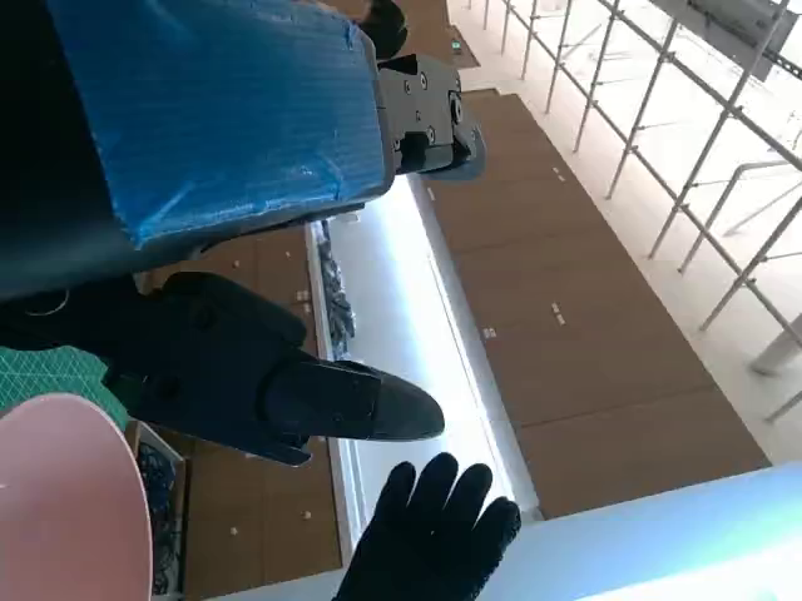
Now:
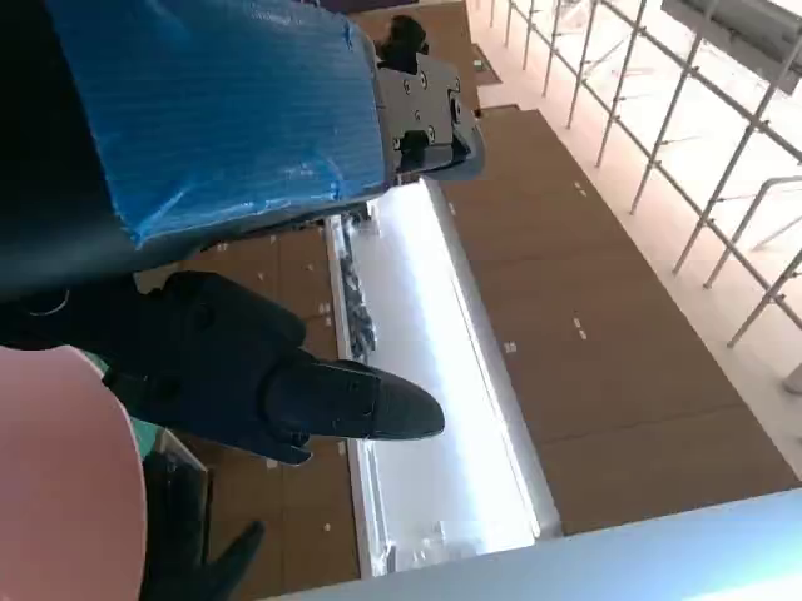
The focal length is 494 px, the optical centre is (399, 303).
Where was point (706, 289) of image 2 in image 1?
[680, 274]
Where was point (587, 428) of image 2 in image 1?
[565, 412]
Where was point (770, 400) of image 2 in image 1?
[740, 381]
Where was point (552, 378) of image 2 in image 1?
[530, 363]
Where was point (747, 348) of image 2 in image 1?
[719, 331]
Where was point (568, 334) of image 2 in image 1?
[547, 321]
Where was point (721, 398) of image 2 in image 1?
[694, 381]
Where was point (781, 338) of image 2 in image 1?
[751, 321]
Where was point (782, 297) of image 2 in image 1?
[753, 281]
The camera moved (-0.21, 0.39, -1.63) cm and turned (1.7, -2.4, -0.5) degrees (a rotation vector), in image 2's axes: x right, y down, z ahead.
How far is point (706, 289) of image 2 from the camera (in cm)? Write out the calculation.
Match in image 1: (680, 274)
Lens distortion: small
Corrected for the turn = (680, 274) rotated by (-1.7, 2.4, 0.5) degrees = (708, 291)
Parallax in x = 708 - 706 = 2 px, too small to triangulate
Estimated depth ≈ 266.4 cm
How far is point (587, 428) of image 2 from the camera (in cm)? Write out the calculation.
Match in image 1: (565, 412)
Lens distortion: small
Corrected for the turn = (565, 412) rotated by (-1.7, 2.4, 0.5) degrees = (589, 431)
Parallax in y = 431 - 428 = 3 px, too small to triangulate
Estimated depth ≈ 193.9 cm
